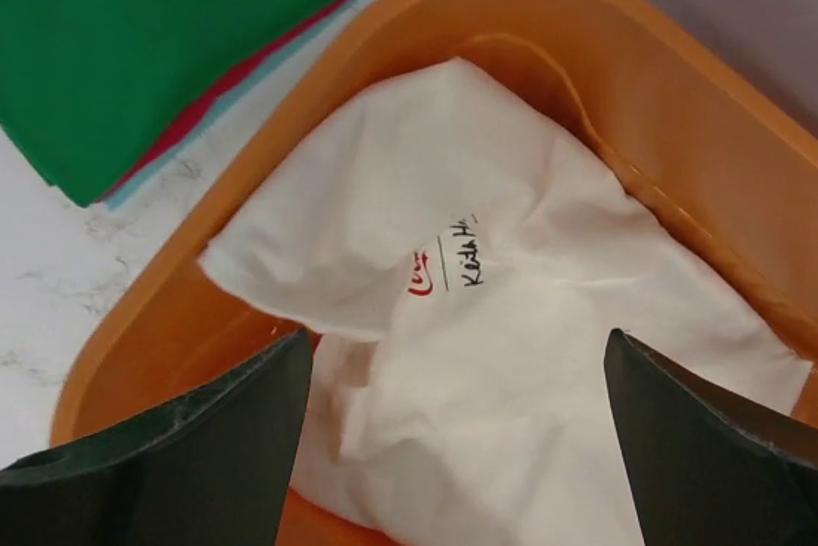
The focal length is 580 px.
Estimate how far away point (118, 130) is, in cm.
32.5
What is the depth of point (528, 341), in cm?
31.9
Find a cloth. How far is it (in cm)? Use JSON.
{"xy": [463, 252], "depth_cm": 31.4}
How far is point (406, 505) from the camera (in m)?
0.32
